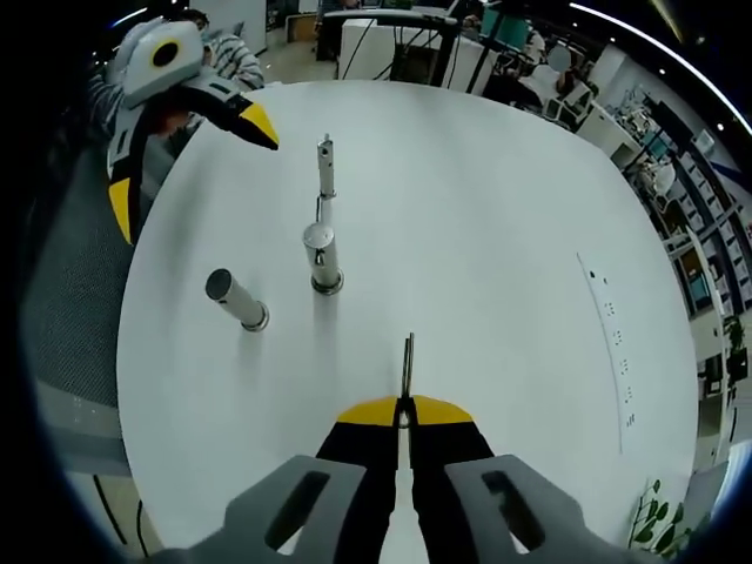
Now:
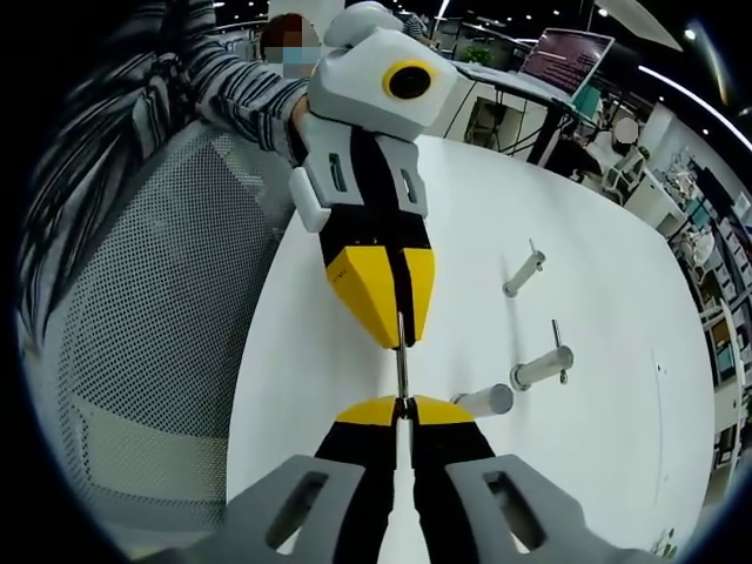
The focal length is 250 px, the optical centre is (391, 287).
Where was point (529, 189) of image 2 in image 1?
[396, 104]
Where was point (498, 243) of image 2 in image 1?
hidden
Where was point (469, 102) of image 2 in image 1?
[388, 50]
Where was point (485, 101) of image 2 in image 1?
[411, 48]
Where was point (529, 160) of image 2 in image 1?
[431, 87]
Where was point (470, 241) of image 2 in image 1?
[297, 160]
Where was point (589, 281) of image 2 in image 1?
[461, 176]
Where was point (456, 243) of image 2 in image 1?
[280, 166]
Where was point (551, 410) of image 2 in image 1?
[378, 319]
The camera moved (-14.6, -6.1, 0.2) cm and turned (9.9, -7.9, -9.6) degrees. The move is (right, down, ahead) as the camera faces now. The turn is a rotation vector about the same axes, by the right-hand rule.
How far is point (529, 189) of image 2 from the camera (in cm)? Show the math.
In image 1: (396, 104)
Lens distortion: too large to triangulate
Depth by eye ≈ 38.1 cm
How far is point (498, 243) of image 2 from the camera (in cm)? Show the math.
In image 1: hidden, so can't triangulate
Depth by eye ≈ 28.9 cm
